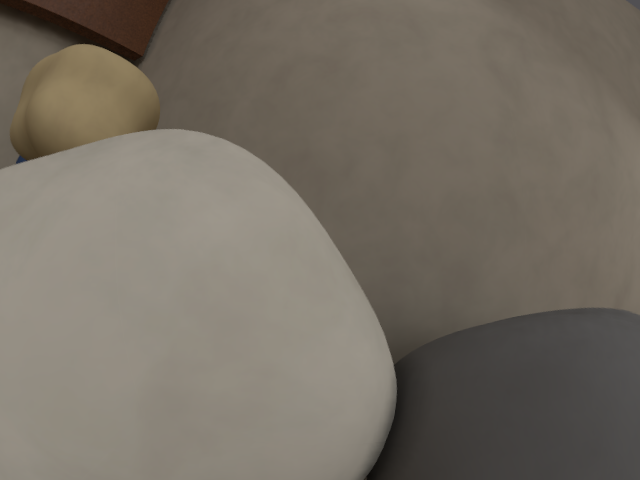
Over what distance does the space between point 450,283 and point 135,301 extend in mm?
1061

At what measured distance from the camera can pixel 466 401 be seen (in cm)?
19.8

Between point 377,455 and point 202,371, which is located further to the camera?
point 377,455

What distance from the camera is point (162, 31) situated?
1.418 meters

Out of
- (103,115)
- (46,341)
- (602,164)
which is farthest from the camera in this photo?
(602,164)

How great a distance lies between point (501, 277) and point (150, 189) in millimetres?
1169

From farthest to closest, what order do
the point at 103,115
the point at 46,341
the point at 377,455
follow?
the point at 103,115 > the point at 377,455 > the point at 46,341

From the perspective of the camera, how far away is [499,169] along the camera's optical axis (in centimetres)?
88.2

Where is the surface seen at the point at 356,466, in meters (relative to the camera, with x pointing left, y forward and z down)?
(-0.038, 0.198, 0.236)

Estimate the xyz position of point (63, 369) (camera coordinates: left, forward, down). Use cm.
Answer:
(19.5, 11.1, 9.8)

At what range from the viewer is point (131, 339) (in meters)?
0.148

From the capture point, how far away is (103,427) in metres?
0.112

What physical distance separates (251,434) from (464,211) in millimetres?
1042

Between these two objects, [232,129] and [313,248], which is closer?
[313,248]

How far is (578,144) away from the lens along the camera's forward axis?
73.7cm

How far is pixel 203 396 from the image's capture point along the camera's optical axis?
0.155 metres

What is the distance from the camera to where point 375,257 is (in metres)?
1.053

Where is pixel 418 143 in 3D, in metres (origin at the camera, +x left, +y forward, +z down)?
(-0.407, 0.977, -0.399)

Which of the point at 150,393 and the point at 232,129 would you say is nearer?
the point at 150,393

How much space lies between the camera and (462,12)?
0.841 meters

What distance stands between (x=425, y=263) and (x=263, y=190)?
876 millimetres

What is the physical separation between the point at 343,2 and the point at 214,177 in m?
1.474

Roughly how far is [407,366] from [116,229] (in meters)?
0.364
